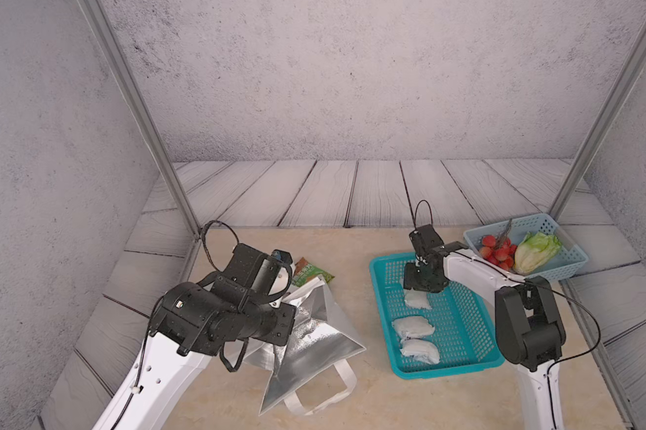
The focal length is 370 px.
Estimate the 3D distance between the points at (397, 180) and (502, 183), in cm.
32.4
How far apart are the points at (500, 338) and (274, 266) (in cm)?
39.3
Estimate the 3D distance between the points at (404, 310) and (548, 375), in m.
0.468
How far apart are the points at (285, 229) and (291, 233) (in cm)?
3.4
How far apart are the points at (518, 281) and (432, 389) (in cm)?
39.8
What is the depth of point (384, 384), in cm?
89.7
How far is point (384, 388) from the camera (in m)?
0.891
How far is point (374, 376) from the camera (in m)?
0.911
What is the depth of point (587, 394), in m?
0.882
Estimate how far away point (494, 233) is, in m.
1.157
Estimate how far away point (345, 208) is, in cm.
121.3
